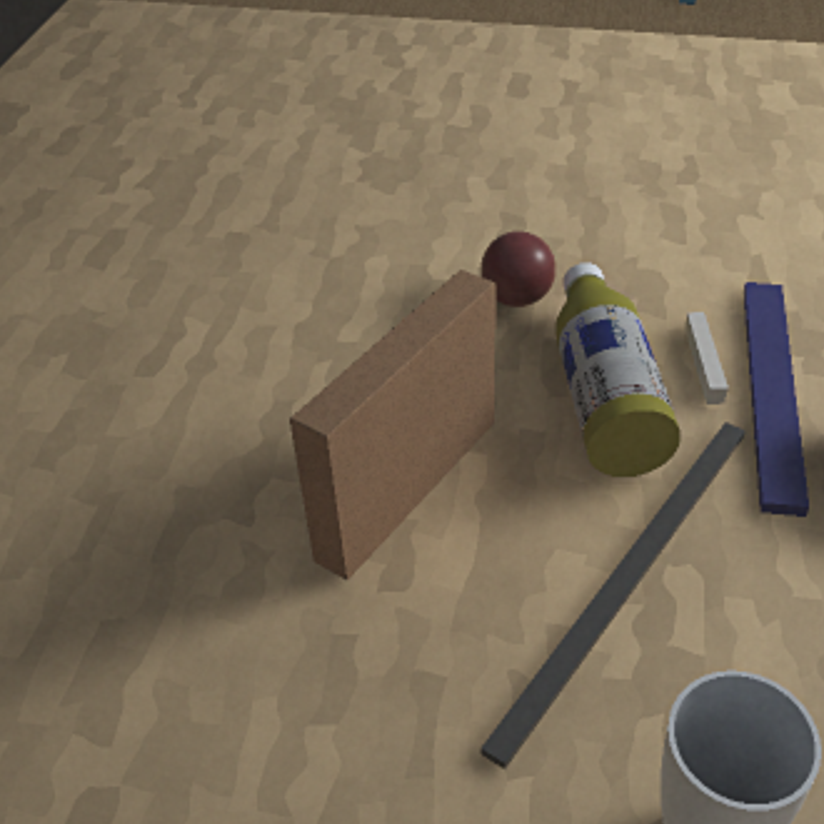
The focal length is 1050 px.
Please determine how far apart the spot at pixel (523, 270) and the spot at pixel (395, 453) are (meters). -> 0.216 m
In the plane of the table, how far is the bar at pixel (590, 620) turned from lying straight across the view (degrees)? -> 52 degrees
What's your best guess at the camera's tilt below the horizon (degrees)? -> 44 degrees
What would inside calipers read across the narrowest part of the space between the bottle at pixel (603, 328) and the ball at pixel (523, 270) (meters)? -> 0.008 m
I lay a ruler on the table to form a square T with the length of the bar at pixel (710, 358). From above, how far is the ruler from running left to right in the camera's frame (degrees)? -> 3 degrees
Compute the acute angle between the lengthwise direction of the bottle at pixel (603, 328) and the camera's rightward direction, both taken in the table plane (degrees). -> 86 degrees
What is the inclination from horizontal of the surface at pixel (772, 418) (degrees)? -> 0 degrees
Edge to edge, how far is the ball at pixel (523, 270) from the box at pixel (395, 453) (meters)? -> 0.101 m
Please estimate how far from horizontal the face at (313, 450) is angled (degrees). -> 90 degrees
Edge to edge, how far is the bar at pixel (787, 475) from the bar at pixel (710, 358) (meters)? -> 0.019 m
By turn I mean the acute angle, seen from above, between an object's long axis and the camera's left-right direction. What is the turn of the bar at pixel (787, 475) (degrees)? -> 80 degrees
